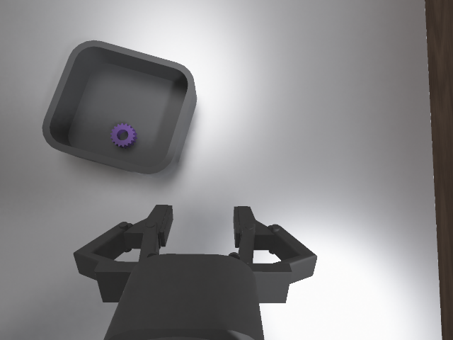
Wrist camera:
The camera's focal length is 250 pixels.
### Which is the shorter reach from the fingertips, the tray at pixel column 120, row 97 or the gear?
the gear

